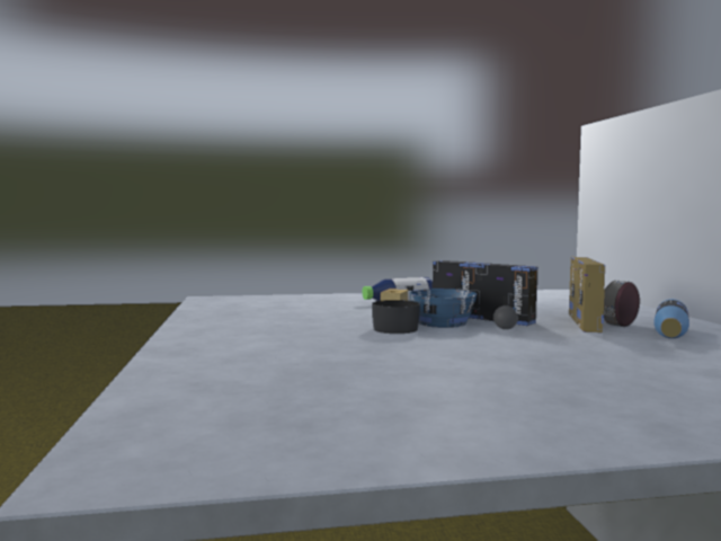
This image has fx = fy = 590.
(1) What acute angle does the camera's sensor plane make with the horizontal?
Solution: About 84°.
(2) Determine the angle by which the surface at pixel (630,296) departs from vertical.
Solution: About 0°.
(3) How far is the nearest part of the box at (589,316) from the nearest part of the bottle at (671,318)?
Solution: About 8.0 cm.
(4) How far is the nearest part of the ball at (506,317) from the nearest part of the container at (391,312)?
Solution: About 13.4 cm.
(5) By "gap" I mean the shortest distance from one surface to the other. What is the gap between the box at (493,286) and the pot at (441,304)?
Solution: About 1.8 cm.
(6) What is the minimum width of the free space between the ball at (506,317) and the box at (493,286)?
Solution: About 3.5 cm.
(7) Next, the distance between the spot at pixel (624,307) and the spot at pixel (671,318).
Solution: About 12.9 cm.
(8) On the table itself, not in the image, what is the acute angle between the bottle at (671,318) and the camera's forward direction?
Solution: About 29°.
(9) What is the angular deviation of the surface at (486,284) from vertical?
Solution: About 0°.
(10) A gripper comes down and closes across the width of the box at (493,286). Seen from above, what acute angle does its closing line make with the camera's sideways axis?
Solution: About 49°.
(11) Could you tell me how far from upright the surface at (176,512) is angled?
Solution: About 2°.
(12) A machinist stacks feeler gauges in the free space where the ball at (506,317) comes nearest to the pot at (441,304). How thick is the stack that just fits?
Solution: About 4.4 cm.
